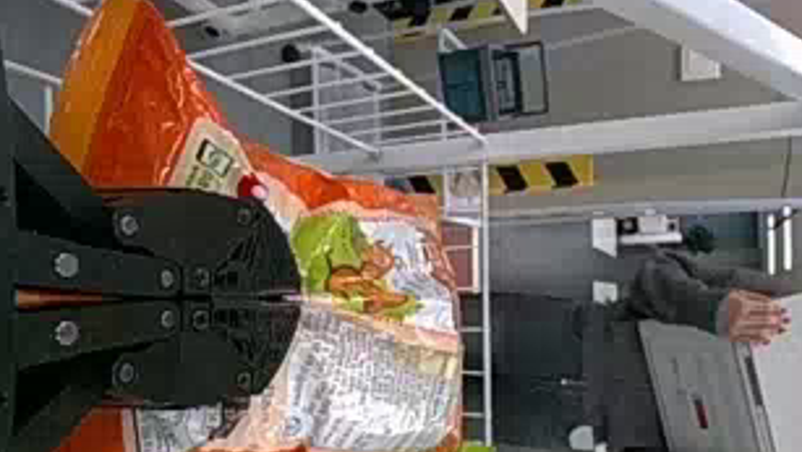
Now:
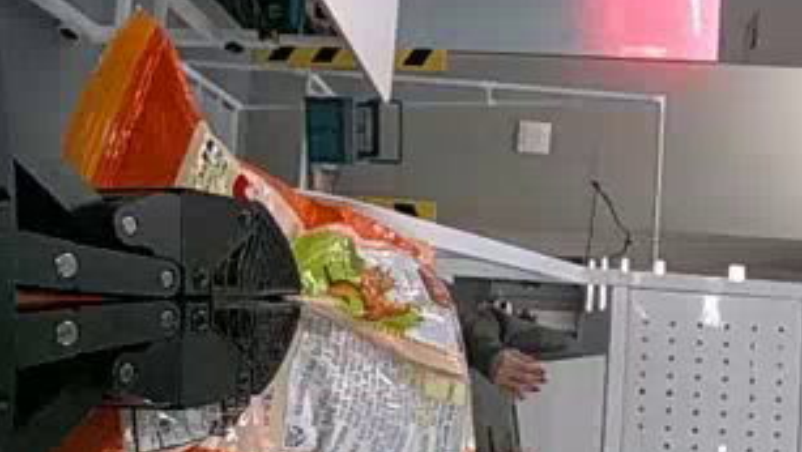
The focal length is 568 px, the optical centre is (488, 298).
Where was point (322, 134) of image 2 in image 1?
[459, 92]
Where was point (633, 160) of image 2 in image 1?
out of view
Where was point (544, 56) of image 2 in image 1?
out of view
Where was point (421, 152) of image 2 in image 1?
[570, 101]
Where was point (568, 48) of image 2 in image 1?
out of view
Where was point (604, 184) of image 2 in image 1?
hidden
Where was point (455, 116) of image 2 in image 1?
[605, 53]
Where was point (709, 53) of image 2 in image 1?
out of view
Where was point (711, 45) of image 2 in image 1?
out of view
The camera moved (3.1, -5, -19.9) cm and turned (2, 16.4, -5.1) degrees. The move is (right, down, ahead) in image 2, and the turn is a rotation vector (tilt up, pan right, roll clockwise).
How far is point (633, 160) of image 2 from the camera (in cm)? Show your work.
Match in image 1: out of view, so can't triangulate
Estimated depth ≈ 215.0 cm
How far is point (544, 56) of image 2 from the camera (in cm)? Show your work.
Match in image 1: out of view, so can't triangulate
Estimated depth ≈ 222.4 cm
